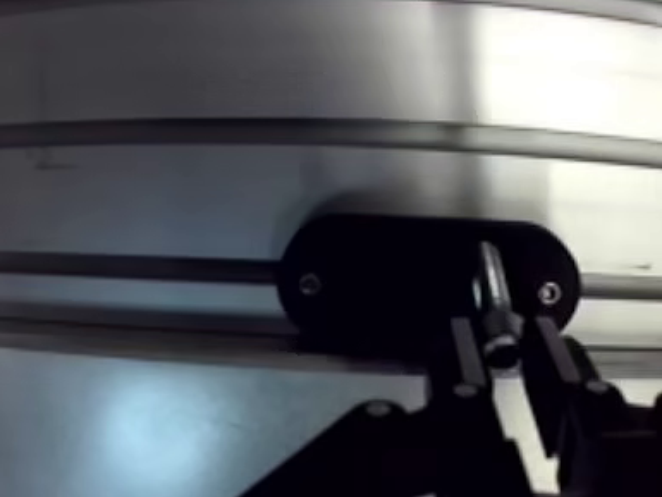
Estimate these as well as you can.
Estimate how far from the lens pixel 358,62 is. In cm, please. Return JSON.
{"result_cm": 21.0}
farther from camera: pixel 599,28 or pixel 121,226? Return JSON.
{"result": "pixel 121,226"}
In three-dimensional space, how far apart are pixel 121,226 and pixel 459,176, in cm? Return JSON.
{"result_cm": 12.2}
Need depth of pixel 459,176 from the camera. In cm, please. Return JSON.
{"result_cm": 21.8}
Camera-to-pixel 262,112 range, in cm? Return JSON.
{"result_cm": 21.7}
